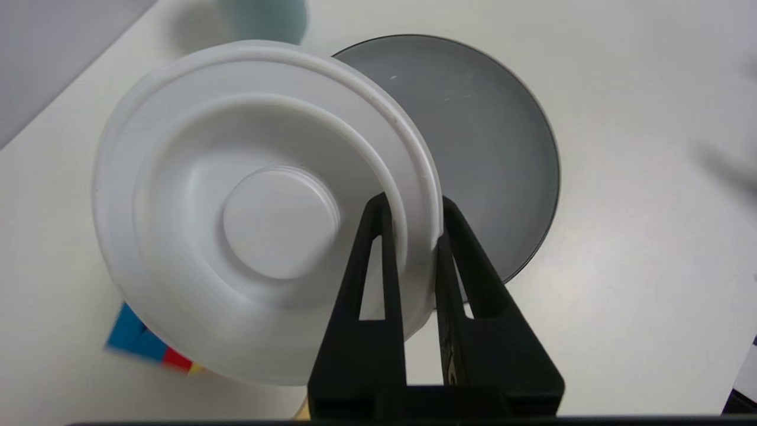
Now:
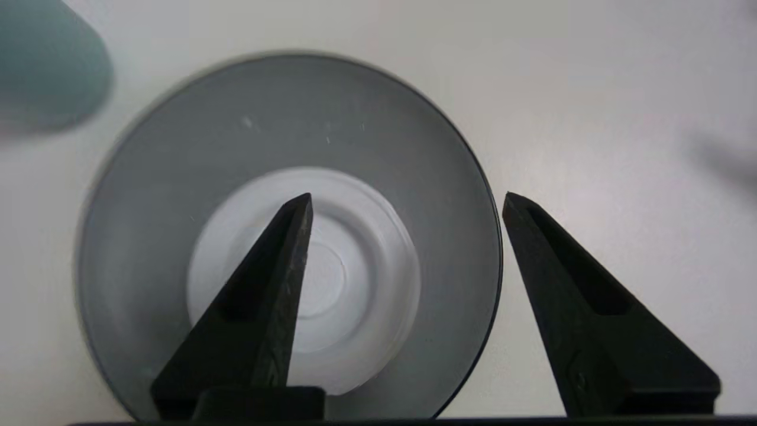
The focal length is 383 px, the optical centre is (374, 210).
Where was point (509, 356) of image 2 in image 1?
[553, 273]
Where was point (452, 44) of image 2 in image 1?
[540, 57]
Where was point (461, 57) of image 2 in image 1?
[546, 67]
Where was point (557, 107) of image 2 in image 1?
[610, 112]
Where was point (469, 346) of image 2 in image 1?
[528, 254]
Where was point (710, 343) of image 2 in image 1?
[701, 294]
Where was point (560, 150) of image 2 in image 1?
[608, 141]
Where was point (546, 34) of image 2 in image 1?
[608, 63]
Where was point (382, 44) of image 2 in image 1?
[492, 48]
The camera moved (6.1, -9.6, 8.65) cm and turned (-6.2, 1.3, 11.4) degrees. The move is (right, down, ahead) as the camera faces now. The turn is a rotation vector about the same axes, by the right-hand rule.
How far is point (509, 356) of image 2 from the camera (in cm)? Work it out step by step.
Match in image 1: (553, 273)
Lens distortion: small
With the camera's turn undone = (553, 273) rotated by (6.2, -1.3, -11.4) degrees = (546, 196)
Disparity in y = 196 − 356 = -160 px
Pixels from centre = 196 − 210 = -14 px
Depth = (focal length × move down − pixels from centre × move ahead) / disparity = (383 × (-9.6) − (-14) × 8.65) / (-160) = (-3676.8 − (-121.1)) / (-160) = -3555.7 / (-160) = 22.2 cm
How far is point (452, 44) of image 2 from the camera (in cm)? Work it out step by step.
Match in image 1: (540, 57)
Lens distortion: small
With the camera's turn undone = (540, 57) rotated by (6.2, -1.3, -11.4) degrees = (500, -23)
Disparity in y = -23 − 44 = -67 px
Pixels from centre = -23 − 210 = -233 px
Depth = (focal length × move down − pixels from centre × move ahead) / disparity = (383 × (-9.6) − (-233) × 8.65) / (-67) = (-3676.8 − (-2015.45)) / (-67) = -1661.35 / (-67) = 24.8 cm
